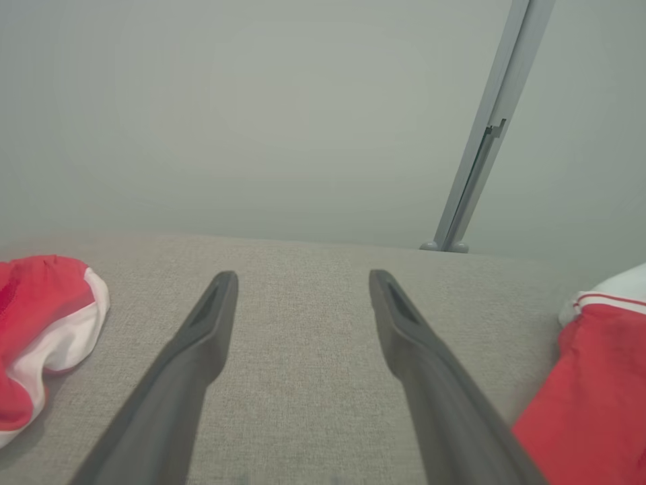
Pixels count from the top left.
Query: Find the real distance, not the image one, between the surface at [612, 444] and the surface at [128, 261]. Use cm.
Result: 38.9 centimetres
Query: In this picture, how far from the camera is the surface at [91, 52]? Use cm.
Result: 48.0 centimetres
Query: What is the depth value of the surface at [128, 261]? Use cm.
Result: 32.6 centimetres
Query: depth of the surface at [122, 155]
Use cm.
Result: 56.7 centimetres
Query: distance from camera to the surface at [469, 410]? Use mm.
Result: 63 millimetres
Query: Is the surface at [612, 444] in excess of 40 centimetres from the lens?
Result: no
